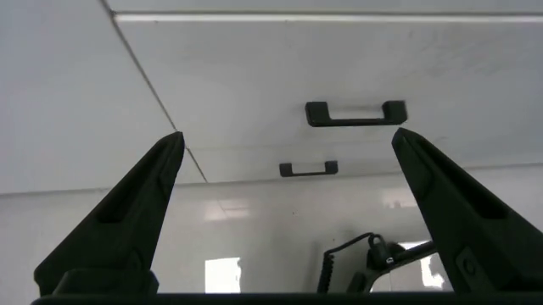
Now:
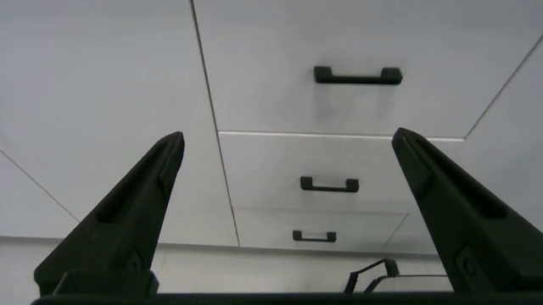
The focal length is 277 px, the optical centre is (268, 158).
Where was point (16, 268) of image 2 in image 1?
out of view
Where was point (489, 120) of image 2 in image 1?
out of view
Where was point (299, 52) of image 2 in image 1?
out of view
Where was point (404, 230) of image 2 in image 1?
hidden
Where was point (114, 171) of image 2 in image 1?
out of view
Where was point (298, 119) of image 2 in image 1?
out of view
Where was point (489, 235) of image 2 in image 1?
on the gripper
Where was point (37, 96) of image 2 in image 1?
out of view
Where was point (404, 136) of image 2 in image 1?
on the gripper
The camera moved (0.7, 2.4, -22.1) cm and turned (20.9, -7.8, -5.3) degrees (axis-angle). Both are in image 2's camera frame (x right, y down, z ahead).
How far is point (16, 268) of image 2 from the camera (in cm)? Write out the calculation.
Same point in image 1: out of view, so can't triangulate
Estimated depth ≈ 79.1 cm
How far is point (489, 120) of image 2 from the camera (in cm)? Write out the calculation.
Same point in image 1: out of view, so can't triangulate
Estimated depth ≈ 37.9 cm
